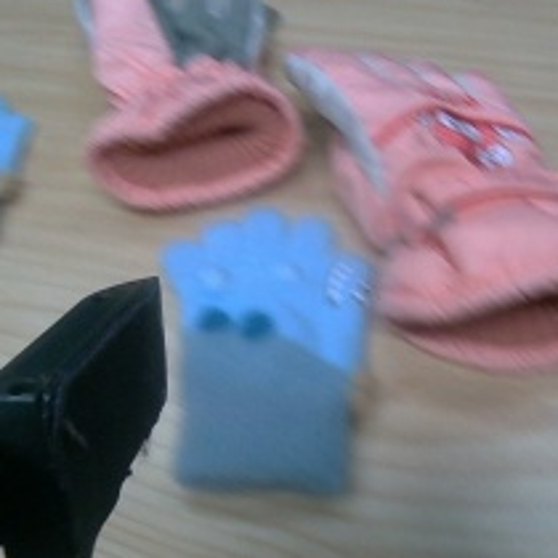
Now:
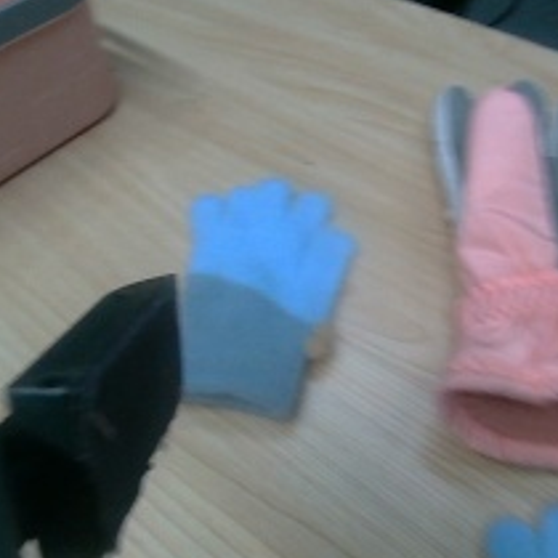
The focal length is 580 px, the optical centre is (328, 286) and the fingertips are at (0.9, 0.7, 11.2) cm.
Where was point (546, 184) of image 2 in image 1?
[156, 18]
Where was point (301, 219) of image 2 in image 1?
out of view
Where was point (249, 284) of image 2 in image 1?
out of view
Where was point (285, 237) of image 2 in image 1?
out of view
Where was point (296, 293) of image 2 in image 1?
out of view
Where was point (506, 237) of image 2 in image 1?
[127, 55]
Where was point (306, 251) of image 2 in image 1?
out of view
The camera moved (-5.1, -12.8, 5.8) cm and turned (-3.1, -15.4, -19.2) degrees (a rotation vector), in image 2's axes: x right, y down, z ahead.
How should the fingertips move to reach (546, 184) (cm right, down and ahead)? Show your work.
Match in image 1: (156, 18)
Lens distortion: small
Without the rotation = (156, 18) rotated by (3.1, 15.4, 19.2) degrees = (414, -31)
Parallax in y = -31 − 184 = -215 px
Pixels from centre = -31 − 286 = -317 px
Depth = (focal length × move down − pixels from centre × move ahead) ÷ parallax = (580 × (-12.8) − (-317) × 5.8) ÷ (-215) = (-7424 − (-1838.6)) ÷ (-215) = -5585.4 ÷ (-215) = 26.0 cm
Right of the camera = (x − centre x) × depth ÷ focal length = (546 − 328) × 26.0 ÷ 580 = 9.8 cm
Down from the camera = (y − centre y) × depth ÷ focal length = (184 − 286) × 26.0 ÷ 580 = -4.6 cm
Offset = (right, down, depth) − fingertips = (9.8, -4.6, 26.0) − (0.9, 0.7, 11.2) = (8.9, -5.3, 14.8) cm
Between the fingers? no
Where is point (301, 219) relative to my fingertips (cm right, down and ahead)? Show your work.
Match in image 1: out of view, so can't triangulate
Depth ≈ 29.9 cm
Right of the camera = (x − centre x) × depth ÷ focal length = (301 − 328) × 29.9 ÷ 580 = -1.4 cm
Down from the camera = (y − centre y) × depth ÷ focal length = (219 − 286) × 29.9 ÷ 580 = -3.5 cm
Offset = (right, down, depth) − fingertips = (-1.4, -3.5, 29.9) − (0.9, 0.7, 11.2) = (-2.3, -4.2, 18.7) cm
Between the fingers? no
